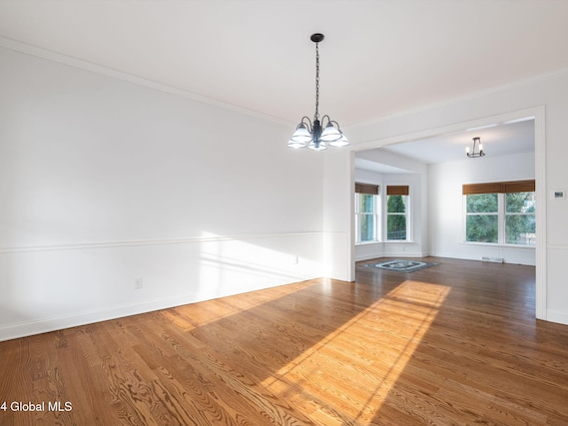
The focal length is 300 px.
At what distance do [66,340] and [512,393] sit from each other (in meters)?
3.61

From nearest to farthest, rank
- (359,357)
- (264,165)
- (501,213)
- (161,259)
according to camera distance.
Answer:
1. (359,357)
2. (161,259)
3. (264,165)
4. (501,213)

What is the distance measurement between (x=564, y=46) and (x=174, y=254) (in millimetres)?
4693

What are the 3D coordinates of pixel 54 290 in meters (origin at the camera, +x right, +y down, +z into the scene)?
(-2.30, 0.78, 3.06)

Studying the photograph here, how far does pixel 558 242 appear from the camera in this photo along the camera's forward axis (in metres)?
3.25

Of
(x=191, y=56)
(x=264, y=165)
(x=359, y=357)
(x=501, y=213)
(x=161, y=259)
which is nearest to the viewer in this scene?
(x=359, y=357)

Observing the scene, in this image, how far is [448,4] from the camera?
7.55ft

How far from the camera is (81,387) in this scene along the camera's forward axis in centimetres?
205

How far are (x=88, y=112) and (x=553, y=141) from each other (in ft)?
16.7

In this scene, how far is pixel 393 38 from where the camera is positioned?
8.98 feet

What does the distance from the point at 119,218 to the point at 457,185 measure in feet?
27.6

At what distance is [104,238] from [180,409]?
222cm

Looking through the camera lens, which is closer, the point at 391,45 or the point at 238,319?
the point at 391,45

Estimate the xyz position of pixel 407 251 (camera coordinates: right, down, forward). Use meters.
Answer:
(3.60, 1.13, 8.68)

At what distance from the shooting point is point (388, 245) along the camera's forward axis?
28.9 ft

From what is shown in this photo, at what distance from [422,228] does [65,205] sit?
835cm

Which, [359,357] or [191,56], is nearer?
[359,357]

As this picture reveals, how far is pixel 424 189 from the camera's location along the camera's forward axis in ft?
28.7

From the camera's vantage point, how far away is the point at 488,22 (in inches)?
97.9

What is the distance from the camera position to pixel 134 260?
11.6 ft

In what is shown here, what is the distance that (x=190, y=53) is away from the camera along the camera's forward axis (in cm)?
307

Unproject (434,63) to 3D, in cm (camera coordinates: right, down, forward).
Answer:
(160, -158, 316)

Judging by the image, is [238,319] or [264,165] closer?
[238,319]
